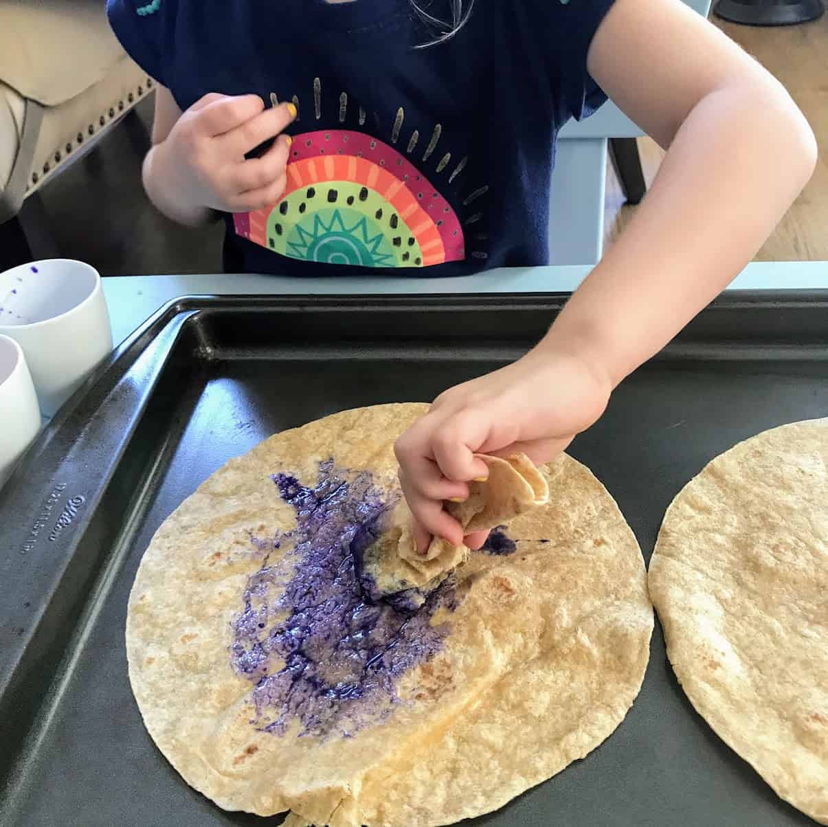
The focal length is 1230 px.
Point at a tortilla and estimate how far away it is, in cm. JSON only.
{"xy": [363, 665], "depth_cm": 46.7}
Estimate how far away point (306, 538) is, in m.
0.513
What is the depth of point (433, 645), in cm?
47.2
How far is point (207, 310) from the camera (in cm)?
60.5
